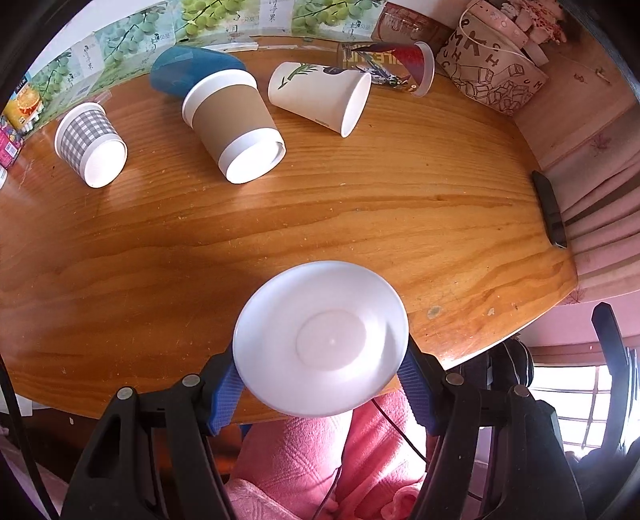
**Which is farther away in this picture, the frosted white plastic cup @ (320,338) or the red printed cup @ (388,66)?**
the red printed cup

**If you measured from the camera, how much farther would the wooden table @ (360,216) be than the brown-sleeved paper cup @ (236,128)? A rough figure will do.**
about 6cm

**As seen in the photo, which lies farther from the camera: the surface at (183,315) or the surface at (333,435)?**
the surface at (333,435)

